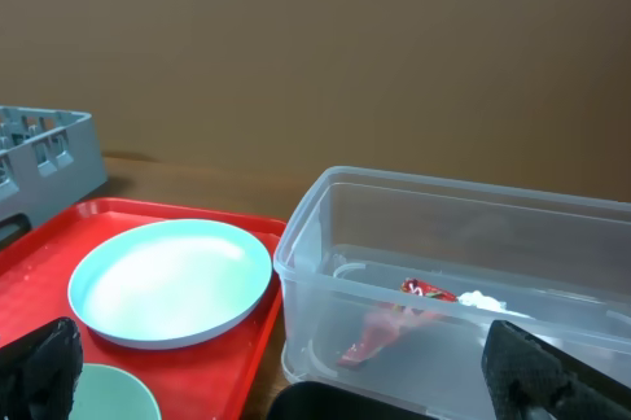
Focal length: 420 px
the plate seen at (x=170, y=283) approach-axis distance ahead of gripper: 25.3cm
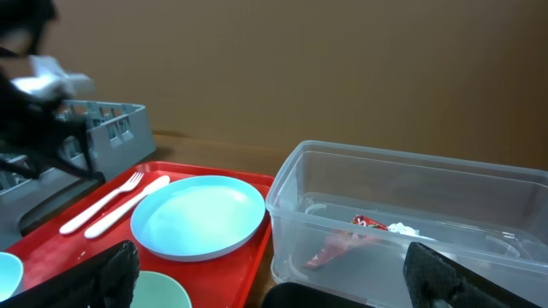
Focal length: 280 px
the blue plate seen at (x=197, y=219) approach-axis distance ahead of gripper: 24.8cm
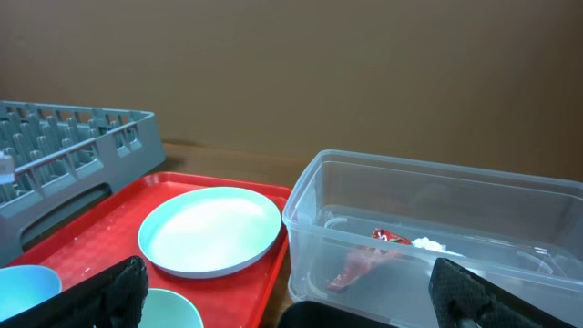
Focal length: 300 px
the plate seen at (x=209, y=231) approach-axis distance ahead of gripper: 25.3cm
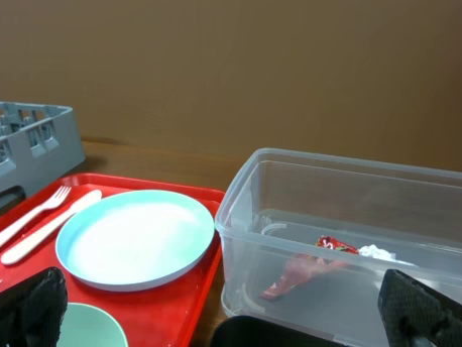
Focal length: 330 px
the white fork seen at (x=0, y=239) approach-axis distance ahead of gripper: 24.4cm
